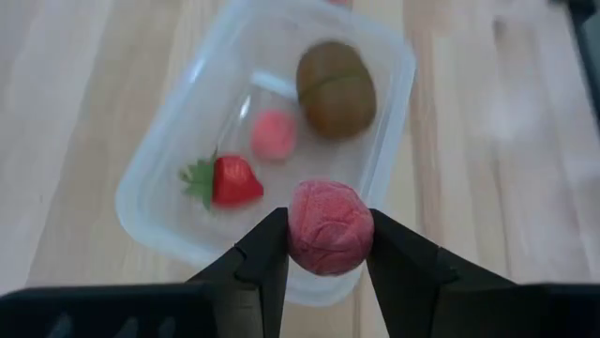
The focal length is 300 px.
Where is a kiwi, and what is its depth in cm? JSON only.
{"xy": [335, 88], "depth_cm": 18.6}
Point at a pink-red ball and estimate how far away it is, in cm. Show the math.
Pixel: (330, 226)
Edge pixels: (331, 181), (331, 275)
Size in the image = 275 − 181 = 94 px
Real size ≈ 2.8 cm
Depth = focal length × real size / size in the image = 300 × 2.8 / 94 = 8.9 cm
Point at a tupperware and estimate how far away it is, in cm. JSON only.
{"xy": [154, 169], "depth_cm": 19.6}
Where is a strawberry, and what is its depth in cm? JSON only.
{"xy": [230, 180], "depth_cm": 17.4}
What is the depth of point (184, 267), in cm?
18.2
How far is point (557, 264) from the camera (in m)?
0.224
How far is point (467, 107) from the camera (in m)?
0.253
